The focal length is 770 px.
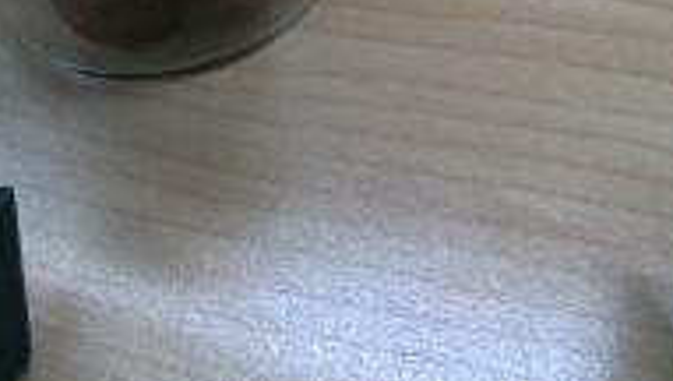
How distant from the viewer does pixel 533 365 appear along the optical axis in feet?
0.334

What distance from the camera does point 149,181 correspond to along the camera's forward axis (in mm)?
111

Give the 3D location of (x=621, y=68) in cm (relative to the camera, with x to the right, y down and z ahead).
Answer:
(4.5, -1.9, 12.4)

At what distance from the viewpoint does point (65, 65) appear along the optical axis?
0.116 m

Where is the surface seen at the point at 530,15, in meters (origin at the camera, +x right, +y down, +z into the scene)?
(0.032, -0.029, 0.128)

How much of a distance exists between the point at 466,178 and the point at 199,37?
0.148 ft

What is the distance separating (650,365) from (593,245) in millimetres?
17

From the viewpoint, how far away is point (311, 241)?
0.108m

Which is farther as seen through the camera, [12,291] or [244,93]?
[244,93]

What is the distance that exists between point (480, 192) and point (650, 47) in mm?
40

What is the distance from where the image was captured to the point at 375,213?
11.0 centimetres

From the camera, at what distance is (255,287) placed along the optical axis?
10.4 centimetres

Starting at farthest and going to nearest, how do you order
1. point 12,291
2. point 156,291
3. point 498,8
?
1. point 498,8
2. point 156,291
3. point 12,291

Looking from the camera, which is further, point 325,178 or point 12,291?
point 325,178

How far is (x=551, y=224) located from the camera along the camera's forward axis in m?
0.111

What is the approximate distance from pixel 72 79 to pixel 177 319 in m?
0.043

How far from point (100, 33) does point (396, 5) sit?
48 millimetres

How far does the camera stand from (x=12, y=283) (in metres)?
0.082

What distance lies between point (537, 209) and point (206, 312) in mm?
49

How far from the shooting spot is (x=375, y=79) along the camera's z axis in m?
0.121

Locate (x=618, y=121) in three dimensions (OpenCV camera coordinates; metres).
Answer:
(0.043, -0.011, 0.119)

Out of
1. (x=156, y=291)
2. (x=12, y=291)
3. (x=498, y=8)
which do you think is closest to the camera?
(x=12, y=291)

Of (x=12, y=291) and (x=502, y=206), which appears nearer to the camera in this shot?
(x=12, y=291)
